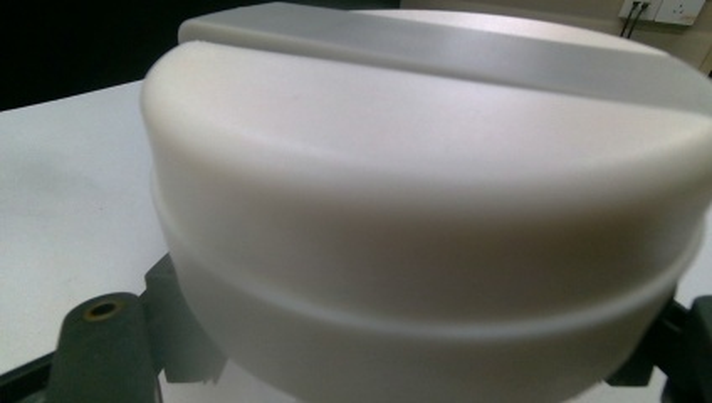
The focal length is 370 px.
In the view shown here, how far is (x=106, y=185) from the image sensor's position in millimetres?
242

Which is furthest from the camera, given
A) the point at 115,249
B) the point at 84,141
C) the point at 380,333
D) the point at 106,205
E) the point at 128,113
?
the point at 128,113

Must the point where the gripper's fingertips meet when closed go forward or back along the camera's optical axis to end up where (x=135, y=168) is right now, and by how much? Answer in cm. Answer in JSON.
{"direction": "forward", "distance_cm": 14.6}

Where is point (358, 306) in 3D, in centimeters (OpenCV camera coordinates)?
(0.0, 1.7, 5.8)

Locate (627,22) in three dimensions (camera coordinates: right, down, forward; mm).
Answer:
(775, -509, 1033)

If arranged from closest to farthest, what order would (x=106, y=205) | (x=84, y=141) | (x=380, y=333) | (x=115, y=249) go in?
1. (x=380, y=333)
2. (x=115, y=249)
3. (x=106, y=205)
4. (x=84, y=141)

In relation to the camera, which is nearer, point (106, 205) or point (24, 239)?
point (24, 239)

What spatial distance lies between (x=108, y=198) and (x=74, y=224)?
2.5 cm

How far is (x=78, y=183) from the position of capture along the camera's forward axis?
24.3 cm

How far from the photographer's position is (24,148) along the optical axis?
281 mm

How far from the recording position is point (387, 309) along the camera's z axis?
0.058 m

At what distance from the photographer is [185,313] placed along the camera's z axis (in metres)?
0.073

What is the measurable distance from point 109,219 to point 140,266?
0.051m

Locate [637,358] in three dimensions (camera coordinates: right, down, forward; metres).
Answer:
(0.061, 0.034, 0.079)

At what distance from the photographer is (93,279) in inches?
6.98

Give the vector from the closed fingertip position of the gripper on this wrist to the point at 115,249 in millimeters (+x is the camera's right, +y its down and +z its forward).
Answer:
(-137, 19, 82)

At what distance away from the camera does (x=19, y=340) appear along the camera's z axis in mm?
152

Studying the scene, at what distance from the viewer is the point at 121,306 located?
65mm

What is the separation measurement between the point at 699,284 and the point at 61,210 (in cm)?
35.2

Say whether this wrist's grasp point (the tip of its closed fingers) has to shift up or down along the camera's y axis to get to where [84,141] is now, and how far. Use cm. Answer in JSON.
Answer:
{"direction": "up", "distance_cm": 5.4}

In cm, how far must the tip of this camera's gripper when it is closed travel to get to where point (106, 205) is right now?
19.8

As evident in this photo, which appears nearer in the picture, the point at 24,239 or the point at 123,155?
the point at 24,239

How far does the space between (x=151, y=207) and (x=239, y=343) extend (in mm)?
187

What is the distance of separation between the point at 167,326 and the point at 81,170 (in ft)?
0.807

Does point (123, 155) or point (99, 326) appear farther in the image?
point (123, 155)

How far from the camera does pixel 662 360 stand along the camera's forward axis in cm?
7.4
